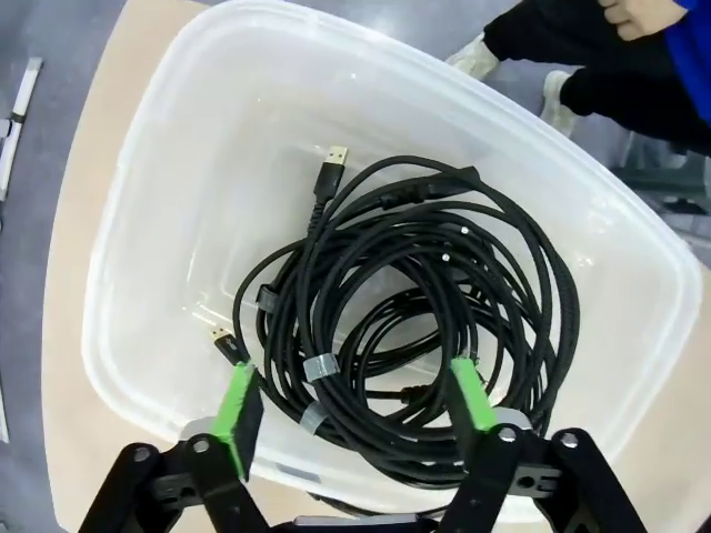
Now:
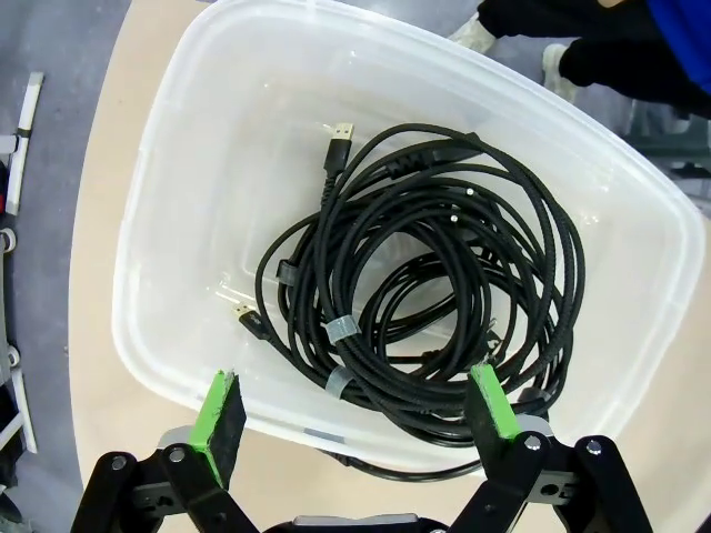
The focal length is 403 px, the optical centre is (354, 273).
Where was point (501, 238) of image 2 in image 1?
[492, 278]
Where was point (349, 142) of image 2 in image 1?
[342, 167]
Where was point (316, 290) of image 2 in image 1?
[296, 319]
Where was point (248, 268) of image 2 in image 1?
[227, 289]
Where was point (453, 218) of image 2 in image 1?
[445, 256]
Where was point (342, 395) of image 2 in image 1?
[317, 432]
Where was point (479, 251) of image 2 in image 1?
[467, 289]
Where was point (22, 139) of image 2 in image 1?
[16, 124]
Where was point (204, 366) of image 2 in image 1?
[176, 394]
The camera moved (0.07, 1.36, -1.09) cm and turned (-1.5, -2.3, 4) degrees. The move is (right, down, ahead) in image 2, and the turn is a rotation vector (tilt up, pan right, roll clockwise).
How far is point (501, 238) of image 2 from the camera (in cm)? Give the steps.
In image 1: (492, 278)
Lens distortion: too large to triangulate
Depth ≈ 23.7 cm
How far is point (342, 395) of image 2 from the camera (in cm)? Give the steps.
In image 1: (317, 432)
Lens distortion: too large to triangulate
Depth ≈ 22.8 cm
